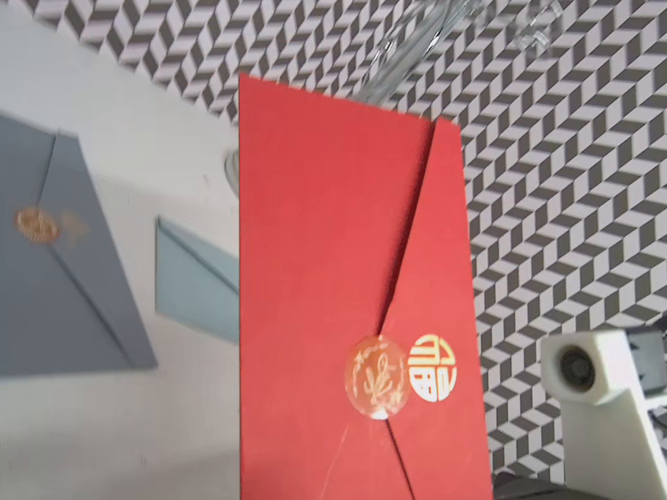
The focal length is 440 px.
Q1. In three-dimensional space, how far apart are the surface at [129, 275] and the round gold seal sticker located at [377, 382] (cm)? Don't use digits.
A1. Twenty-five centimetres.

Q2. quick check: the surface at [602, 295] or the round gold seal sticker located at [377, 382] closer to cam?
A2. The round gold seal sticker located at [377, 382].

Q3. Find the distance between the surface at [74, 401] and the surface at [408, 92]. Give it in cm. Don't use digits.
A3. Seventy-four centimetres.

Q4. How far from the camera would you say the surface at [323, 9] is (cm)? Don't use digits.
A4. Sixty-seven centimetres.

